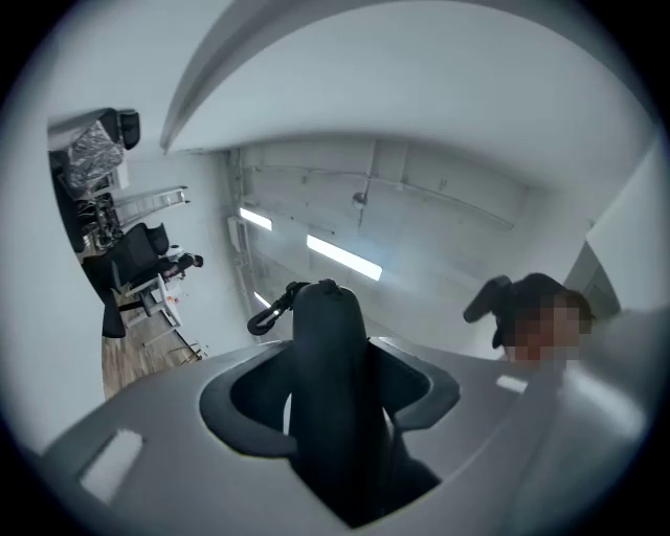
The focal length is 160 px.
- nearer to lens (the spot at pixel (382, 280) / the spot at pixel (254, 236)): spot at pixel (382, 280)
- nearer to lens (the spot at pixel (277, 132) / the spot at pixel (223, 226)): spot at pixel (277, 132)
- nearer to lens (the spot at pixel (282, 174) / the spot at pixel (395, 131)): spot at pixel (395, 131)
